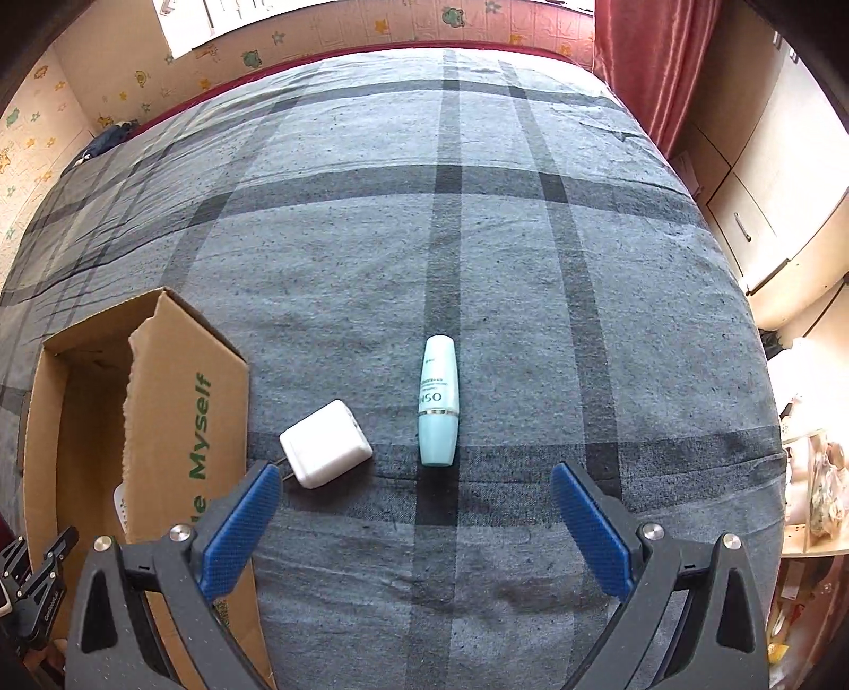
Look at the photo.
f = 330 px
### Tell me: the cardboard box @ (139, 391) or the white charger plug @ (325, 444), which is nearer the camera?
cardboard box

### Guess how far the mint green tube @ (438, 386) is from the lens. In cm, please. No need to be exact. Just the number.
21

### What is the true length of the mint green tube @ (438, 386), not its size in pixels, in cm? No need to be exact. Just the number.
9

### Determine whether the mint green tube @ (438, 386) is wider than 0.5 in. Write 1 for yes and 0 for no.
1

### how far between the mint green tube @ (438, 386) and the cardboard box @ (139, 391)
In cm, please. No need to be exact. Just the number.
18

